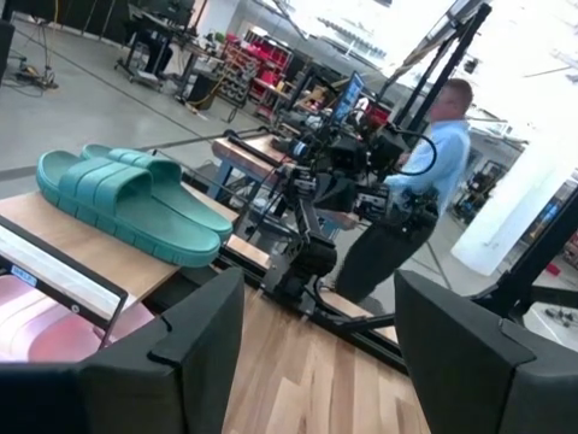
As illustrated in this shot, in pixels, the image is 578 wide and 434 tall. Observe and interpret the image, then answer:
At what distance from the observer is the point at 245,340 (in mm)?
663

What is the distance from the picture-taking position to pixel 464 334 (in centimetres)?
6.9

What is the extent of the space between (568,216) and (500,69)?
15.298 feet

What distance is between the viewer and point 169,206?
559 millimetres

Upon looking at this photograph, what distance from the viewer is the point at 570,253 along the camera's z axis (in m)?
4.451

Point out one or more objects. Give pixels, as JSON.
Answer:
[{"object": "person", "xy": [425, 157]}]

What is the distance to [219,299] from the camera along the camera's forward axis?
0.083m

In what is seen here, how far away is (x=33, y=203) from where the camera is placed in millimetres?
461

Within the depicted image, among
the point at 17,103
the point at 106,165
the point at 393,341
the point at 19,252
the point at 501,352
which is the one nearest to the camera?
the point at 501,352

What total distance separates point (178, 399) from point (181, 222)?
493mm

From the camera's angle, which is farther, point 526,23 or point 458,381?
point 526,23

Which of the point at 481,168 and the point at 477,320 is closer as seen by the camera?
the point at 477,320

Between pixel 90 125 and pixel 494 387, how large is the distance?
3998 mm

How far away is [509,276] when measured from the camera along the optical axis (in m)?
0.731

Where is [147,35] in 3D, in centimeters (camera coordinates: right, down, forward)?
(-182.3, -233.2, 500.6)

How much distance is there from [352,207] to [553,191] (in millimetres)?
4509

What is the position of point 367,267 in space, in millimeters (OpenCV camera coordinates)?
(167, 106, 828)

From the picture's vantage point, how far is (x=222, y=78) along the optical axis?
4933 mm
